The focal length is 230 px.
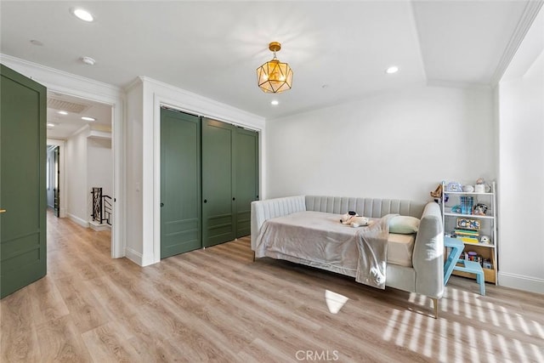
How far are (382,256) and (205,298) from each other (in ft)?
6.14

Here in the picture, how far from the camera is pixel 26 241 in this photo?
2598mm

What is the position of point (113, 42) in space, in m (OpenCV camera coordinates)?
(-1.64, -1.44, 2.34)

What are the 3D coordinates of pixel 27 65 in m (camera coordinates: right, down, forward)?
(-2.92, -1.39, 2.71)

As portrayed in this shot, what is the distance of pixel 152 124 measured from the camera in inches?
129

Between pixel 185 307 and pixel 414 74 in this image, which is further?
pixel 414 74

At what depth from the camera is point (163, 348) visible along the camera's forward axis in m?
1.66

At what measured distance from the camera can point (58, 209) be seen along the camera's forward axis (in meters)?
7.25

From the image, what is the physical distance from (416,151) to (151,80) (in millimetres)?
4084

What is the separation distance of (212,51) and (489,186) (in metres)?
3.81

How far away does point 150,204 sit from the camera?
3.26 metres

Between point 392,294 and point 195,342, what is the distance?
2.03 m

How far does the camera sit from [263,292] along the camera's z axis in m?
2.50

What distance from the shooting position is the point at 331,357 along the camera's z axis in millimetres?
1585

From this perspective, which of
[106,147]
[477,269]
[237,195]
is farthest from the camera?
[106,147]

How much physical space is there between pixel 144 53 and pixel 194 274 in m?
2.71

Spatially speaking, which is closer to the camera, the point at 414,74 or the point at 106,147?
the point at 414,74

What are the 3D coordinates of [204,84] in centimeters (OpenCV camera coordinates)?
(-102, -146, 340)

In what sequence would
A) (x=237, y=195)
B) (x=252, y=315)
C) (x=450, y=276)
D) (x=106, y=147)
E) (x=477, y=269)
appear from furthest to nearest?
(x=106, y=147), (x=237, y=195), (x=450, y=276), (x=477, y=269), (x=252, y=315)

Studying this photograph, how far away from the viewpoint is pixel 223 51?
8.23ft

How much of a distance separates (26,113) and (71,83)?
0.73m

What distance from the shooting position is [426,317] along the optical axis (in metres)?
2.04

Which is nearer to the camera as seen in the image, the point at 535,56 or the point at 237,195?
the point at 535,56
